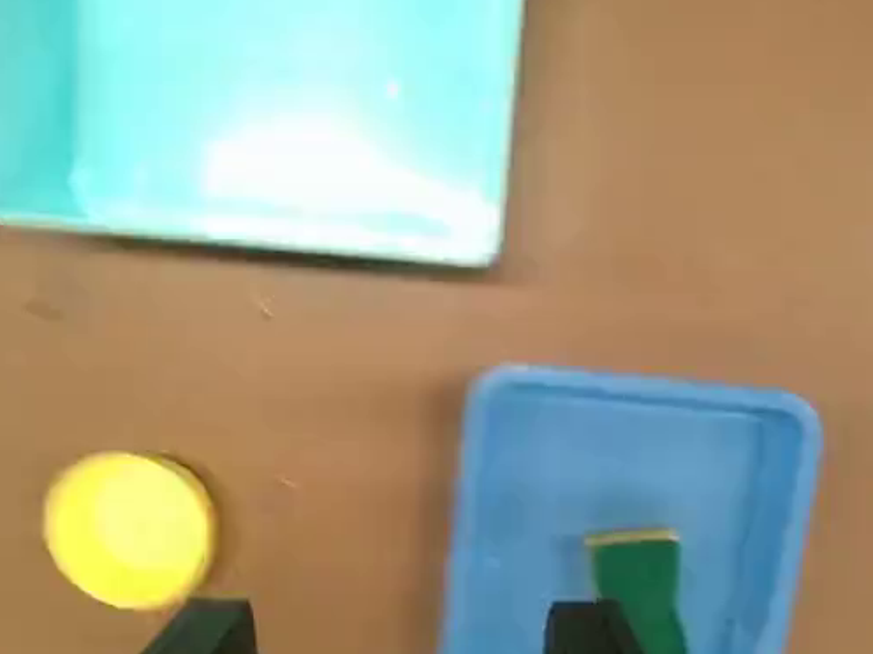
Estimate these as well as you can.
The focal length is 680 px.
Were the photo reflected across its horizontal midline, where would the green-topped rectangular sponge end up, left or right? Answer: right
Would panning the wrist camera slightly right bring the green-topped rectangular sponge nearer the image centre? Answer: yes
